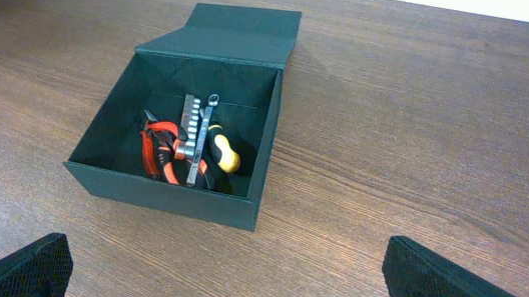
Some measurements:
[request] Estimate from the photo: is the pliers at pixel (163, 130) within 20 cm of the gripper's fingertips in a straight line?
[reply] no
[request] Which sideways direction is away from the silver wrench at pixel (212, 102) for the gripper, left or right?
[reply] right
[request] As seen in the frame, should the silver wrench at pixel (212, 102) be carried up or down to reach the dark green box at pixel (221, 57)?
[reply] up
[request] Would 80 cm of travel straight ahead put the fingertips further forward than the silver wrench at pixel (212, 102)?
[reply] yes
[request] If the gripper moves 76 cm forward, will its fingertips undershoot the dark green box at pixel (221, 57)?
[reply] no
